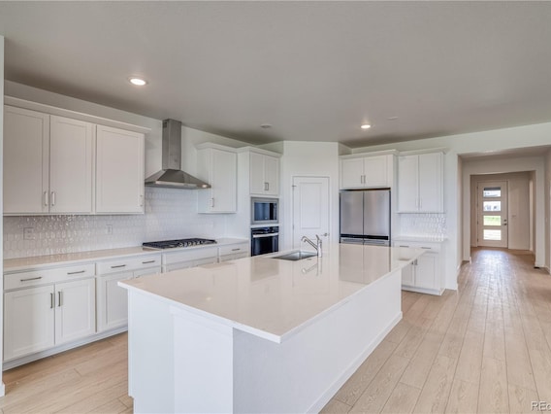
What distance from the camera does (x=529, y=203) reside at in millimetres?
8701

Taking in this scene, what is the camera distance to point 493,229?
31.3 ft

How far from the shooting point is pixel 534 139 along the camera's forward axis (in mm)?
4081

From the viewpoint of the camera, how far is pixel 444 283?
15.5ft

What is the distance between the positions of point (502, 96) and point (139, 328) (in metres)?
3.91

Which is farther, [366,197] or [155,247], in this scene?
[366,197]

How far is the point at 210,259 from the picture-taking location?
13.0 feet

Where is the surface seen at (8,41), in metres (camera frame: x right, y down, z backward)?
(-1.90, -1.18, -2.16)

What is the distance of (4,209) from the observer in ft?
8.53

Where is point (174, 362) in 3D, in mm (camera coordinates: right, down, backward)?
(-527, 813, -1564)

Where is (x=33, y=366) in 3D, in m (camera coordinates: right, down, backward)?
(-2.05, 1.35, -2.57)

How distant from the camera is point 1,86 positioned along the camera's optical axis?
7.08 ft

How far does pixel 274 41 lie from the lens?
2104mm

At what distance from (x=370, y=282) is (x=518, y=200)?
394 inches

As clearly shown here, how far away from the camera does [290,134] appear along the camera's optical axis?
4.74m

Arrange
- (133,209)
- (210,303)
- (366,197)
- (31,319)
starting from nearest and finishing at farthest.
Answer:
(210,303), (31,319), (133,209), (366,197)

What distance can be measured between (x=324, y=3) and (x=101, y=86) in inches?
90.0

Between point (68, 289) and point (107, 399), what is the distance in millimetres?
1133

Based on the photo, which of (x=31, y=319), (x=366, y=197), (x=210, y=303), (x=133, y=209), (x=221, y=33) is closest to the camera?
(x=210, y=303)

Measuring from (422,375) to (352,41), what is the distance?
259 cm

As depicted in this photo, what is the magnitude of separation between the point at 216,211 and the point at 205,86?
6.52ft

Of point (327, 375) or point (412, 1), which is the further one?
point (327, 375)

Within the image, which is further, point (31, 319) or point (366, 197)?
point (366, 197)
